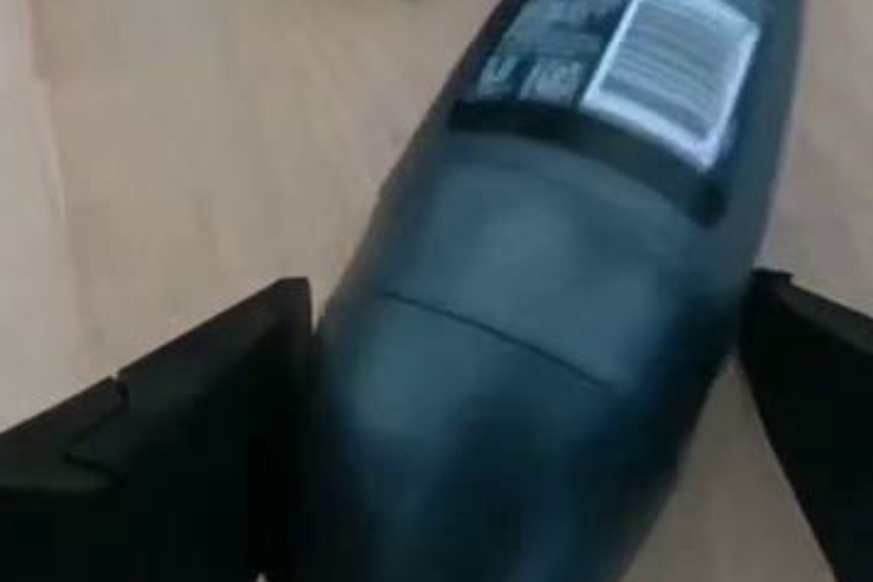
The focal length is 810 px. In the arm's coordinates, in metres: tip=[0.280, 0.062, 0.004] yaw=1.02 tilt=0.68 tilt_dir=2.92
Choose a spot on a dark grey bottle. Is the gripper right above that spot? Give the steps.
Dark grey bottle: at (590, 194)
Spot straight below the gripper: (522, 311)
Offset right in the image ≈ 0.011 m
Offset up in the image ≈ 0.009 m
Image right, in the arm's axes = (cos(yaw), sin(yaw)) = (cos(1.02), sin(1.02)) = (0.523, 0.852)
Image up, in the arm's axes = (-sin(yaw), cos(yaw)) = (-0.852, 0.523)
Move = offset right × image right + offset up × image up = 0.011 × (0.523, 0.852) + 0.009 × (-0.852, 0.523) = (-0.002, 0.014) m
Target = tip + move = (0.280, 0.062) + (-0.002, 0.014) = (0.278, 0.076) m
Distance to move = √((-0.002)² + 0.014²) = 0.014 m
Lined up (within 0.02 m)? 0.014 < 0.02, so yes
